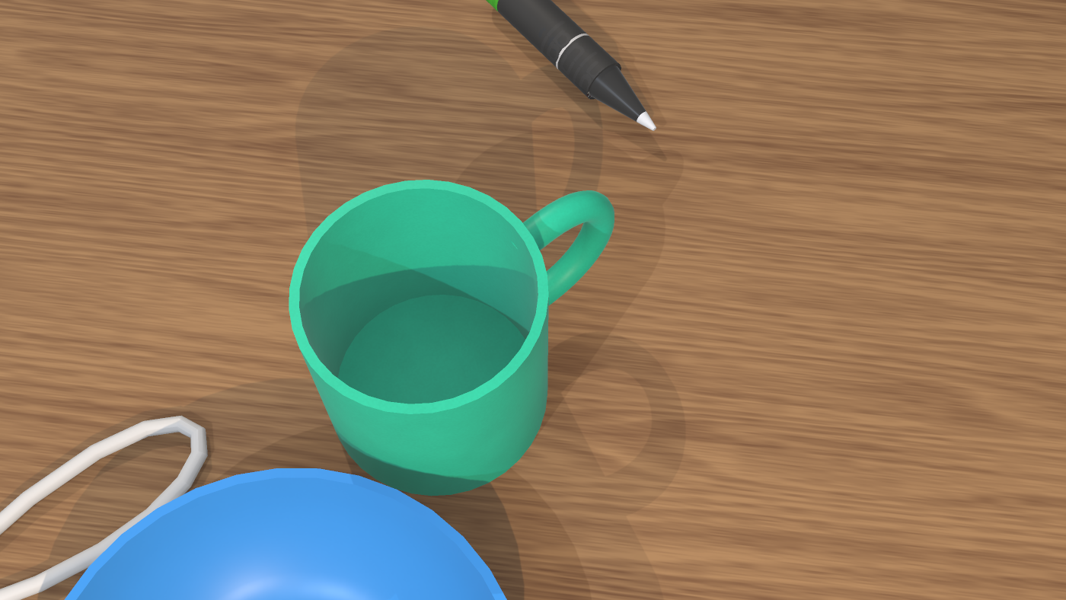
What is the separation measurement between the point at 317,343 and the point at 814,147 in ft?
0.669

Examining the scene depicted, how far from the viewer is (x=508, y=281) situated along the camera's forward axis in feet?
1.367

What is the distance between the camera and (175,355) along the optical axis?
0.445 meters

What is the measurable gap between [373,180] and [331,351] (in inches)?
3.20

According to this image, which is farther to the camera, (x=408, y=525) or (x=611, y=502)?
(x=611, y=502)

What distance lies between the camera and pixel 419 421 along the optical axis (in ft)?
1.175

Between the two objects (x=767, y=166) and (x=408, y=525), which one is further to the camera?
(x=767, y=166)

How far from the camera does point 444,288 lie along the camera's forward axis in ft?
1.463

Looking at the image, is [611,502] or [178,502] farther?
[611,502]

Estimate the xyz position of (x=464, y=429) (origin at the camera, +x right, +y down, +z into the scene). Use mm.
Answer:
(-20, 37, 371)

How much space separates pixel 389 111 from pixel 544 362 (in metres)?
0.143

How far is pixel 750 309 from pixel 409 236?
0.413 ft

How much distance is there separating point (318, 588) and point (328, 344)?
7.7 centimetres

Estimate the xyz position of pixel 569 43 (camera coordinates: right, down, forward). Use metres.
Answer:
(0.014, -0.096, 0.480)

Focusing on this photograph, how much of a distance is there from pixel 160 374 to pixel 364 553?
103 mm

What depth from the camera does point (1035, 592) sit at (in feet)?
1.339

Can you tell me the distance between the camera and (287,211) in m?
0.470

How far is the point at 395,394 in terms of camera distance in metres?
0.434

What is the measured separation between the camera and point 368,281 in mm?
423

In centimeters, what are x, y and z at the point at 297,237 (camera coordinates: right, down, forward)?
(-8.6, -2.3, 46.5)

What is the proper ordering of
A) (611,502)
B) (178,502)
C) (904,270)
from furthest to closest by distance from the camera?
(904,270), (611,502), (178,502)

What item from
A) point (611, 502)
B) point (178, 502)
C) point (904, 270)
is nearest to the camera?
point (178, 502)

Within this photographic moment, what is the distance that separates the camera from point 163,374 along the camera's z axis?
1.451 feet
